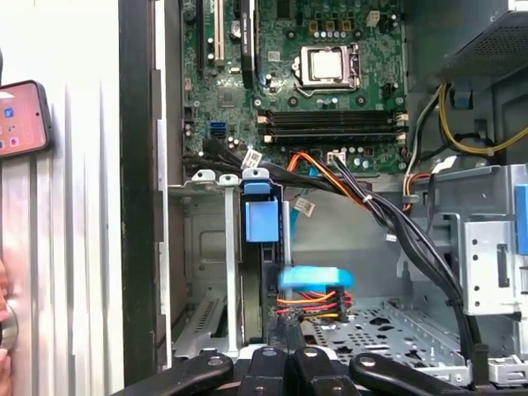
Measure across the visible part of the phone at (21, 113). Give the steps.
Actual span ≈ 7.7 cm
Opposite edges: (18, 83), (27, 152)
Apparent span = sqrt((27 - 18)^2 + (152 - 83)^2) = 70 px
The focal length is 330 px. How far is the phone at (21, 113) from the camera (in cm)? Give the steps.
Distance from the camera = focal length * actual span / apparent span = 330 * 7.7 / 70 = 36.3 cm
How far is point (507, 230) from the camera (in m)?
0.210
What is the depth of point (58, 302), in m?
0.362
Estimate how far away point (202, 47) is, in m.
0.349
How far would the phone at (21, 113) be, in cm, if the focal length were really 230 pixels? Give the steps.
Distance from the camera = focal length * actual span / apparent span = 230 * 7.7 / 70 = 25.3 cm
